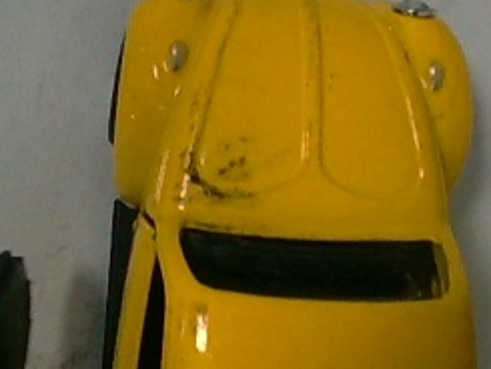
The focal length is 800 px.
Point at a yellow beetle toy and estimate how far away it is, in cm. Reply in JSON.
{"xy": [297, 193], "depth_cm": 9.4}
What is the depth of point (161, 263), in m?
0.09
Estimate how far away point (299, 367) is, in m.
0.09
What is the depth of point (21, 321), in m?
0.10
